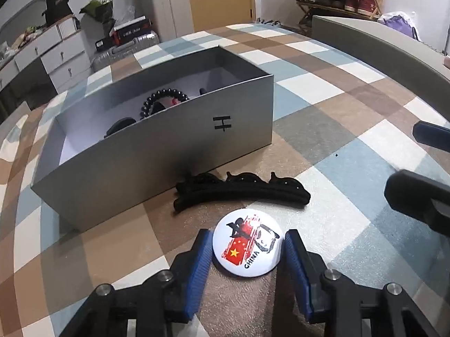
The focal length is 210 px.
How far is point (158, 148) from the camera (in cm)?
12.4
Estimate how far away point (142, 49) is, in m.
1.03
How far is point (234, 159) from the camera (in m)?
0.17
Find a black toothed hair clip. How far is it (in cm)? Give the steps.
Pixel: (204, 187)
Edge pixels: (177, 193), (302, 186)
Size in the image = sqrt((302 - 177)^2 + (193 - 186)^2) = 125 px
Actual size ≈ 8.7 cm
Depth = focal length * actual size / size in the image = 210 * 8.7 / 125 = 14.6 cm
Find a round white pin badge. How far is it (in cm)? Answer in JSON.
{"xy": [248, 237], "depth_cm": 12.1}
